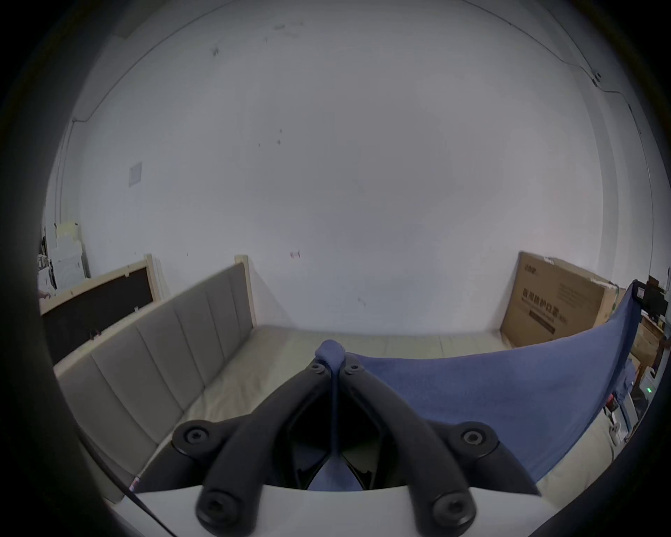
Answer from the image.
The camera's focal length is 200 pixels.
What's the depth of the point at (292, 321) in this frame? 104.1 centimeters
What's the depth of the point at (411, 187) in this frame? 80.3 centimeters
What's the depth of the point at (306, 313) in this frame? 102.0 centimeters
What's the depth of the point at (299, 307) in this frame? 101.5 centimeters
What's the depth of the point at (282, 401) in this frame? 6.3 centimeters
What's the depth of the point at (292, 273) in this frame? 96.7 centimeters
